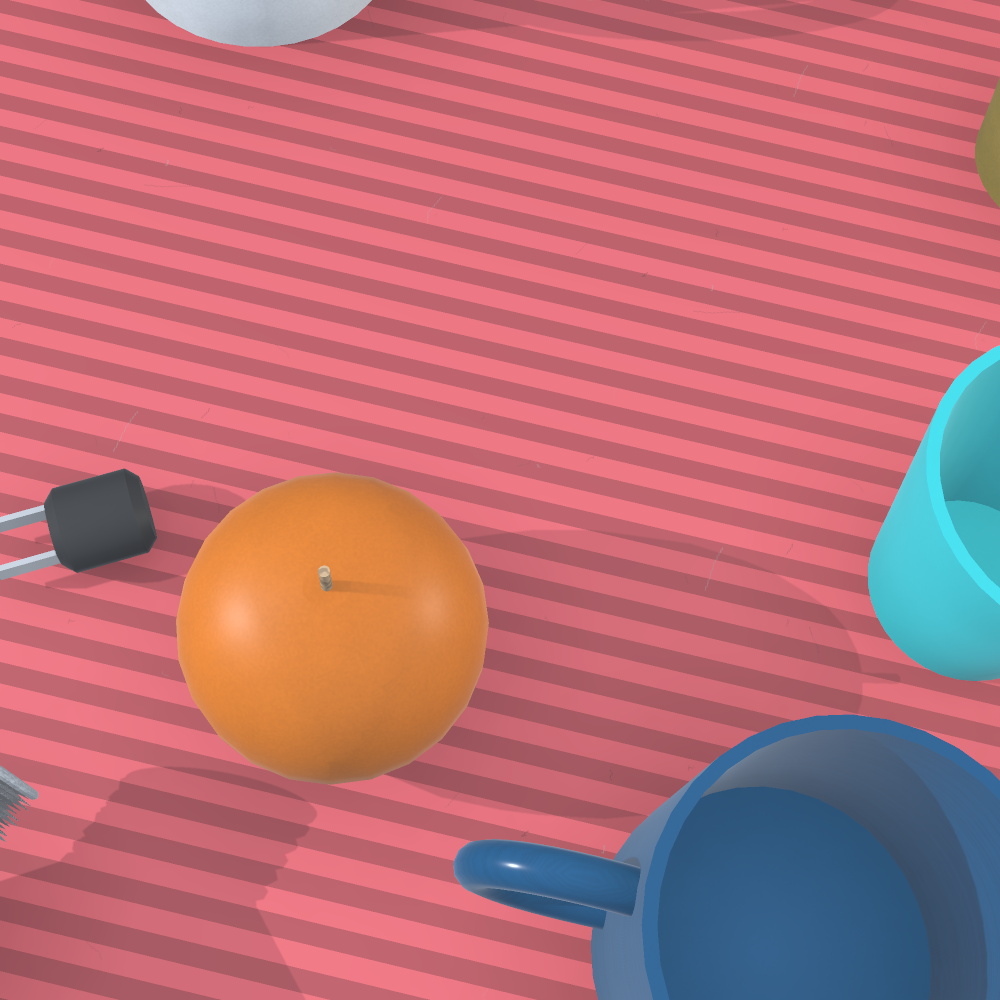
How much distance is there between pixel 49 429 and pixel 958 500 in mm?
248

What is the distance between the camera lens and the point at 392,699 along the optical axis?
0.299m

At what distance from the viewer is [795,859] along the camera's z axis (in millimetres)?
345

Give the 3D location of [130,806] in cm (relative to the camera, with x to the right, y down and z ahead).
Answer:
(-9.1, 7.6, 34.3)

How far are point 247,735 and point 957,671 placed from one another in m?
0.181

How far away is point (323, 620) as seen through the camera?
0.294m

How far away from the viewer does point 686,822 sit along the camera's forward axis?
0.346 meters

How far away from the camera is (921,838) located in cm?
32.4

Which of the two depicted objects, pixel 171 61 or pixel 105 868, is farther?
pixel 171 61

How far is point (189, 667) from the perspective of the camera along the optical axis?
0.309 metres

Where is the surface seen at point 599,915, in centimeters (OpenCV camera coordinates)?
(2.3, 9.5, 31.8)

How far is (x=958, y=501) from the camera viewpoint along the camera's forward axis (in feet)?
1.250

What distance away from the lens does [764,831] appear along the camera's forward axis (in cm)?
34.6

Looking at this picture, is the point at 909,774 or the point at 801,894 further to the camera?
the point at 801,894

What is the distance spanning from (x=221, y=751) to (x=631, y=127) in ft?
0.722

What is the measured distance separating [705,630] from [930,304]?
123 millimetres

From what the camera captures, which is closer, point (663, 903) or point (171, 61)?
point (663, 903)
